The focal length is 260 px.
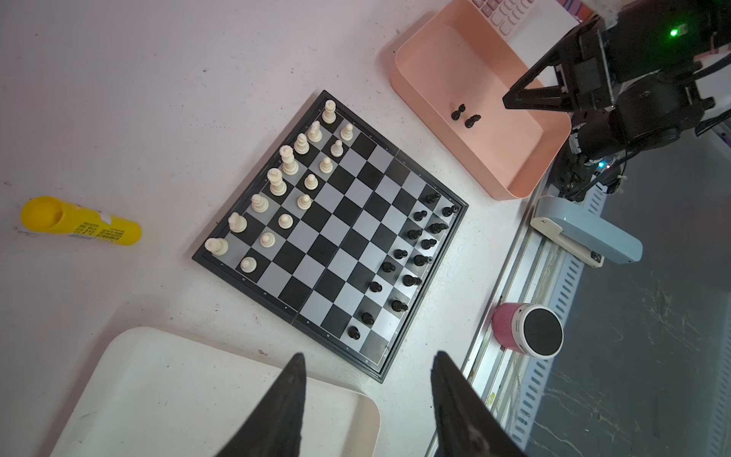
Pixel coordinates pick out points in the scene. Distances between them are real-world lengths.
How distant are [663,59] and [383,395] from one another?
415mm

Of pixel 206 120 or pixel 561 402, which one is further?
pixel 561 402

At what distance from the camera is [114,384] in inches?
9.67

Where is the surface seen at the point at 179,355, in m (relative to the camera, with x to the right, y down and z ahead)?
(-0.199, 0.129, 0.270)

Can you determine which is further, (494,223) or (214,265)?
(494,223)

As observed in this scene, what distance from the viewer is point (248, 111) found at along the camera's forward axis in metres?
0.330

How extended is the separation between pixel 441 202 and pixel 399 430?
0.911ft

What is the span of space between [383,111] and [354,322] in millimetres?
279

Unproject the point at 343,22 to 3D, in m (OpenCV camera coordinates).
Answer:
(-0.036, -0.286, 0.387)

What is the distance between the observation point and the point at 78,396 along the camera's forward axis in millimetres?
246

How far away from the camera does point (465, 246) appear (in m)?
0.380

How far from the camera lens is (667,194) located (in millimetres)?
509

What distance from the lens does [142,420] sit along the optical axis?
0.254 m

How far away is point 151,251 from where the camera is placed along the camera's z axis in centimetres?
28.0

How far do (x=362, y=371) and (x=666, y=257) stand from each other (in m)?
0.602

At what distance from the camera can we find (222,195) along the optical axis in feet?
1.006

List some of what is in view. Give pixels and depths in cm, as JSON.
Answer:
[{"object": "board", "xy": [336, 237], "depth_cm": 31.2}]

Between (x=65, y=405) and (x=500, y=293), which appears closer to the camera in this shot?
(x=65, y=405)
